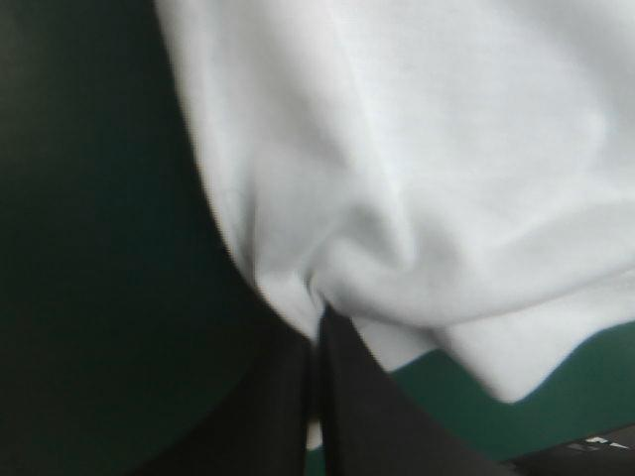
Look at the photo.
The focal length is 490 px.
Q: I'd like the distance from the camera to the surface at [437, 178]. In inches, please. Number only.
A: 4.1
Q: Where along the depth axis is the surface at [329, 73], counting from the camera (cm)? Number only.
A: 8.8
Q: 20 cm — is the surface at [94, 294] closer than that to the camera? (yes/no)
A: Yes
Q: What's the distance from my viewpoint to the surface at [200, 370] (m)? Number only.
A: 0.112
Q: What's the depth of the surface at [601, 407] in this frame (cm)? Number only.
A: 15.6
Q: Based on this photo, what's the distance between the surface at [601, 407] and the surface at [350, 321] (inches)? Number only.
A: 4.1
